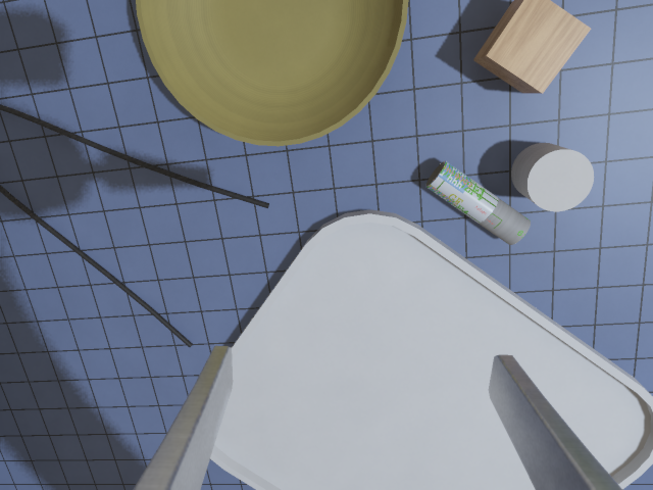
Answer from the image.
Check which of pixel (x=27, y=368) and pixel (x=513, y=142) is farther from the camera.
Pixel (x=27, y=368)

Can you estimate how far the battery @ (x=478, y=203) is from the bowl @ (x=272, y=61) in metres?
Roughly 0.162 metres

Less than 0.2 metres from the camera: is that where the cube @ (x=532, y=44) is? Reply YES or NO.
NO

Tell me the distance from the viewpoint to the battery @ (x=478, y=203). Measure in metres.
Roughly 0.291 metres

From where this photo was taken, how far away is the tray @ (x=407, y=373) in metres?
Roughly 0.358 metres

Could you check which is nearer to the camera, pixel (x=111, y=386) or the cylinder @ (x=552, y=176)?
The cylinder @ (x=552, y=176)

